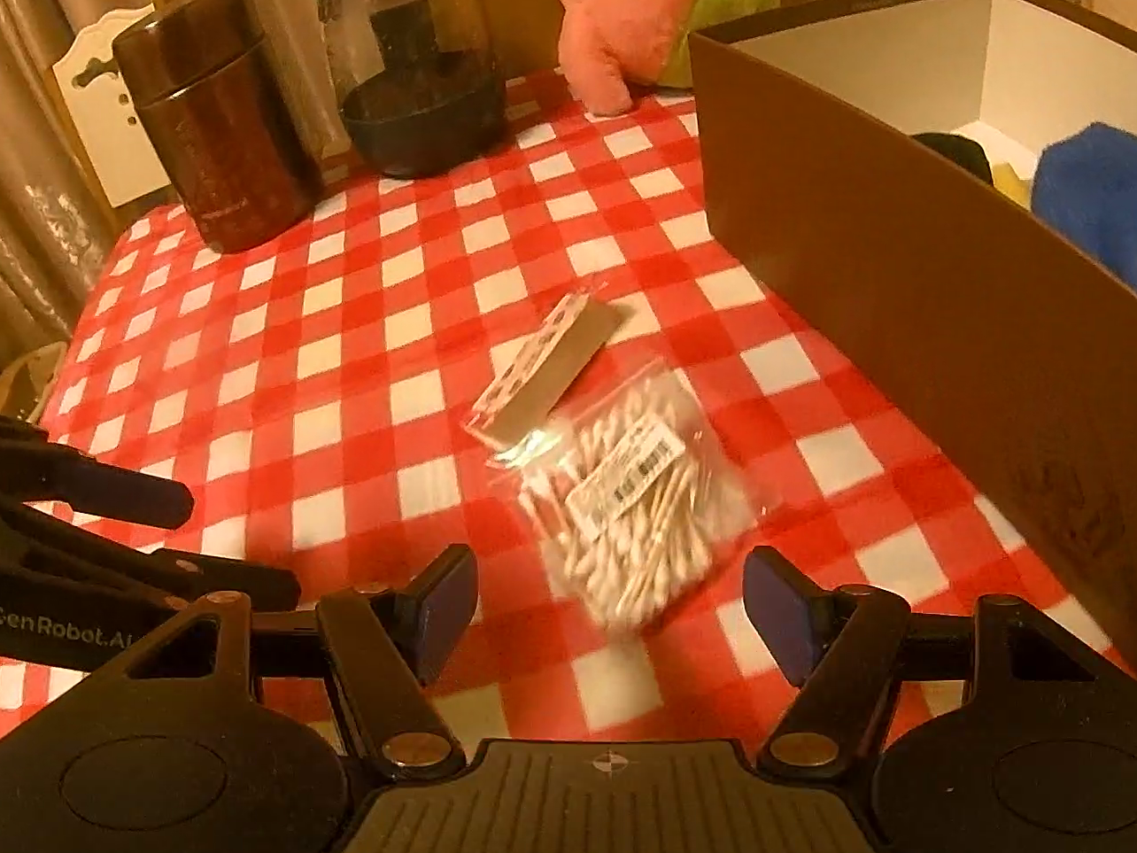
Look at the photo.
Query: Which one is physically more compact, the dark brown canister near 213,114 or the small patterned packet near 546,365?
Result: The small patterned packet
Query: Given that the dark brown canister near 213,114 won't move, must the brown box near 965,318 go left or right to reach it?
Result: Left
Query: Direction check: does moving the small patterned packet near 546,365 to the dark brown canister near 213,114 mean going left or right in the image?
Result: Left
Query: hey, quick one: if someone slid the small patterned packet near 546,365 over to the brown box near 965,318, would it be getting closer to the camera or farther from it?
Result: Closer
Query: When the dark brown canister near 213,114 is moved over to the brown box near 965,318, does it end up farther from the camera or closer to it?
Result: Closer
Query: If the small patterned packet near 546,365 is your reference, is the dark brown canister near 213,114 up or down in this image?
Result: Up
